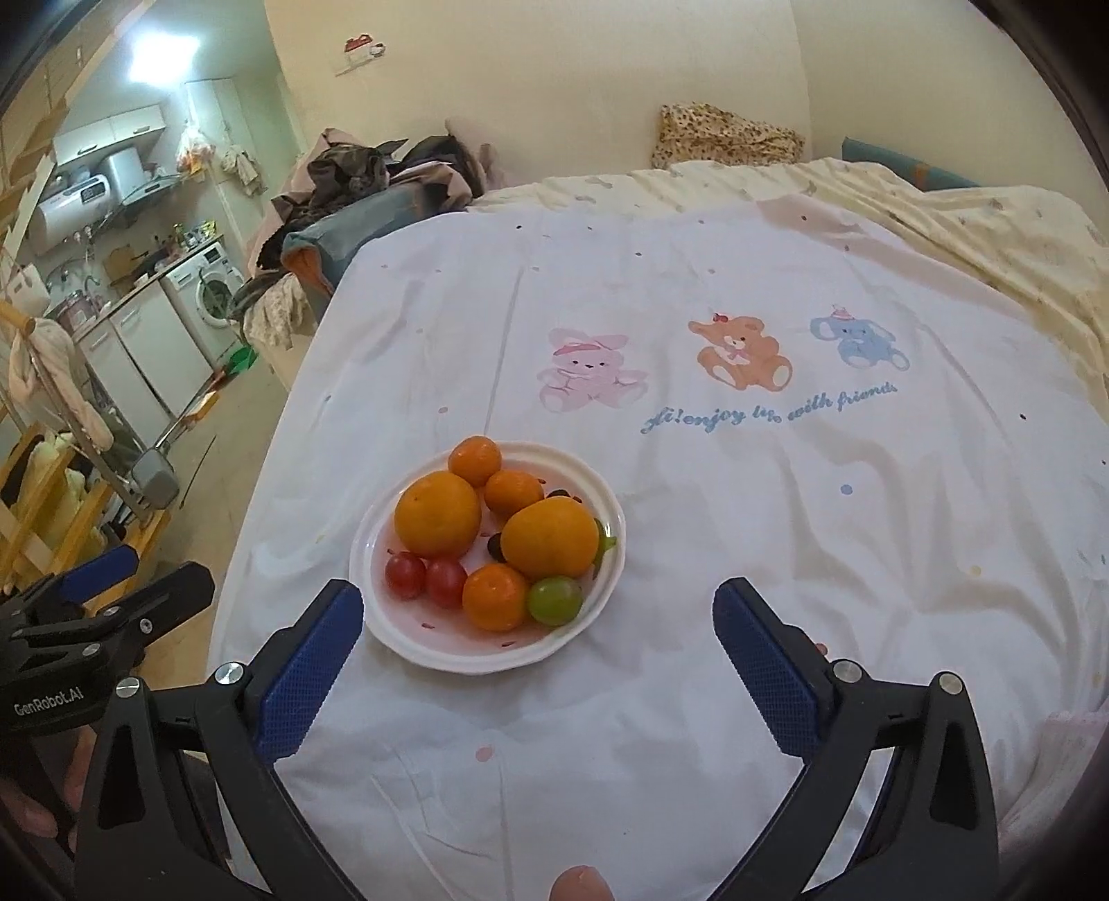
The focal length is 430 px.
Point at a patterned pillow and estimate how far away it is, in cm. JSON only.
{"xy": [728, 139], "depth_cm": 114.0}
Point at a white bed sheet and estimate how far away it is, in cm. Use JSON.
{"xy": [694, 527], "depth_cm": 27.9}
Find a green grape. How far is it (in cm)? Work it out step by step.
Pixel: (555, 600)
Edge pixels: (528, 606), (583, 599)
Apparent size = sqrt((583 - 528)^2 + (606 - 599)^2) = 55 px
Real size: about 3.2 cm
Depth = focal length * real size / apparent size = 430 * 3.2 / 55 = 25.0 cm
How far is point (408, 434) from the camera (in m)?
0.401
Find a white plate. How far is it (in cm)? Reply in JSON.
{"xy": [416, 649], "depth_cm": 23.5}
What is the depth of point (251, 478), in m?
1.302
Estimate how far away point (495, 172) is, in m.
1.208
